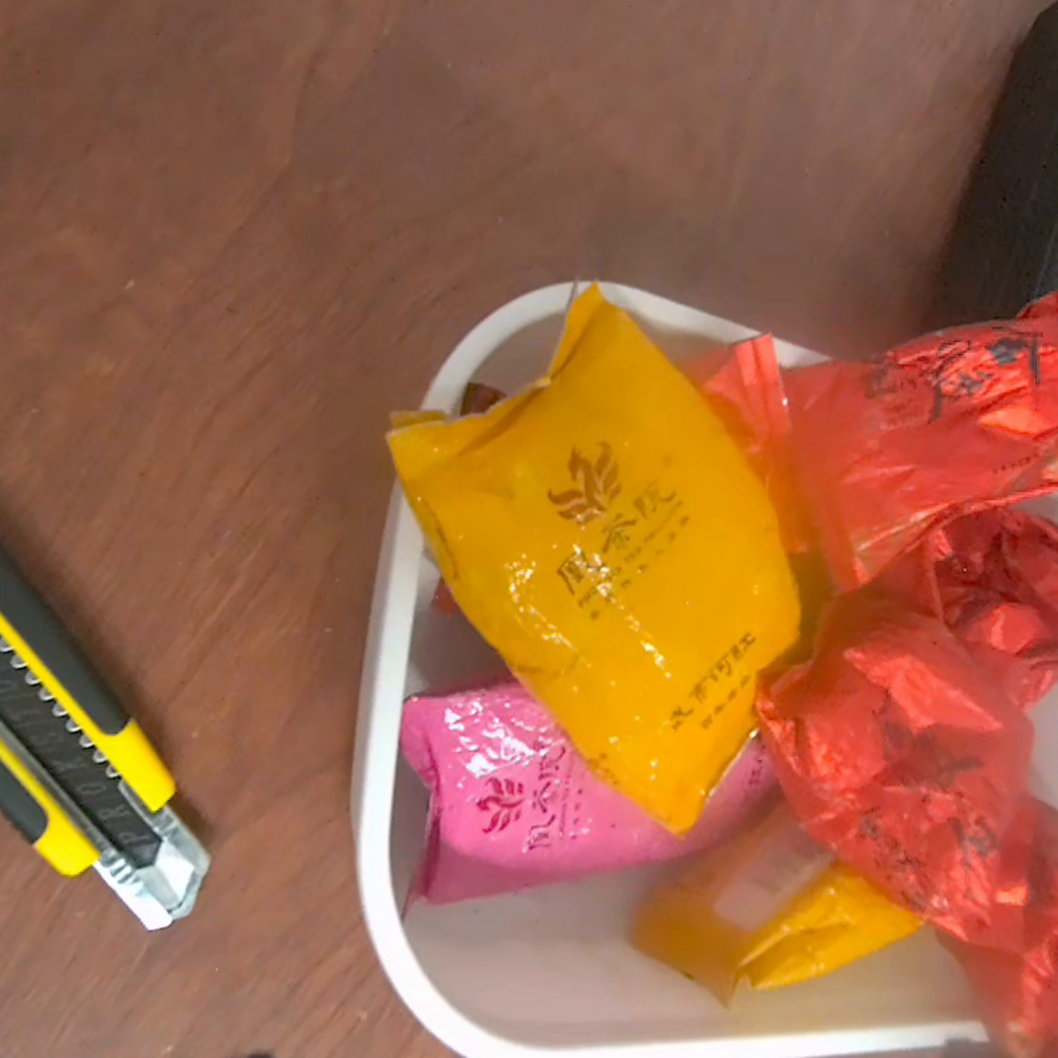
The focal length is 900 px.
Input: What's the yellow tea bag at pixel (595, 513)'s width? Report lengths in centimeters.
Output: It measures about 6.7 cm.
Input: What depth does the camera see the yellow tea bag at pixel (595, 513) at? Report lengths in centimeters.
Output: Maybe 18.0 cm.
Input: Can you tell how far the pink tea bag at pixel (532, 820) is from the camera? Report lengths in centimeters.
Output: It's roughly 22.7 cm from the lens.
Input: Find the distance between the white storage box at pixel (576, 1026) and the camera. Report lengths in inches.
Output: Roughly 8.0 in.
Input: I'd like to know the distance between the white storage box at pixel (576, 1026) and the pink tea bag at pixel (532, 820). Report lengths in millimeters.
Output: 46 mm
